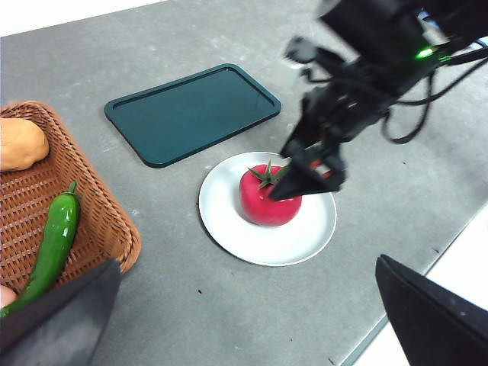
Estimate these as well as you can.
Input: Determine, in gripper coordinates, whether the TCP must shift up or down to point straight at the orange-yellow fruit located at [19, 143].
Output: down
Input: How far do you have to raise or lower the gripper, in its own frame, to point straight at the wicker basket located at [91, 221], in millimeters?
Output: 112 millimeters down
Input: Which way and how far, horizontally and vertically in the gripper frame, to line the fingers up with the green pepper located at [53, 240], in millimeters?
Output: 209 millimeters to the left, 115 millimeters down
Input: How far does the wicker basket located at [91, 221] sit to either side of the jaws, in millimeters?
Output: 184 millimeters to the left
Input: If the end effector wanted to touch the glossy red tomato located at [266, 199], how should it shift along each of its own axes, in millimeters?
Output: 20 millimeters to the right, 100 millimeters down, 295 millimeters forward
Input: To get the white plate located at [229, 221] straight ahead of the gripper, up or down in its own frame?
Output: down
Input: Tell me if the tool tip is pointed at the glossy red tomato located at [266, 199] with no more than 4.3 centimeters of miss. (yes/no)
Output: no
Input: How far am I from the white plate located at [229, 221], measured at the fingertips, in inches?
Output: about 13.3 inches
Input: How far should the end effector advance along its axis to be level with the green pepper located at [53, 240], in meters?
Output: about 0.220 meters
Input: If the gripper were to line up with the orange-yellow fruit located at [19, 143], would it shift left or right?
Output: left
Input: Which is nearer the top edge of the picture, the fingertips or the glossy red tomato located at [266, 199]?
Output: the glossy red tomato located at [266, 199]
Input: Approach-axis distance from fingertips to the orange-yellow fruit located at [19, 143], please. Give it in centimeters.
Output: about 30.3 centimeters
